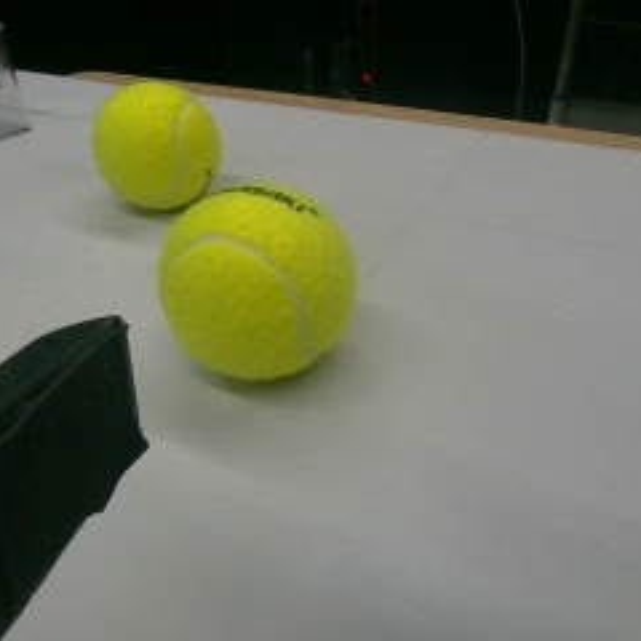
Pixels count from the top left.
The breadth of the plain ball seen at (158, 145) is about 0.061 m.
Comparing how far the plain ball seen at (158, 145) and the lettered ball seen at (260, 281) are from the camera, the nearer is the lettered ball.
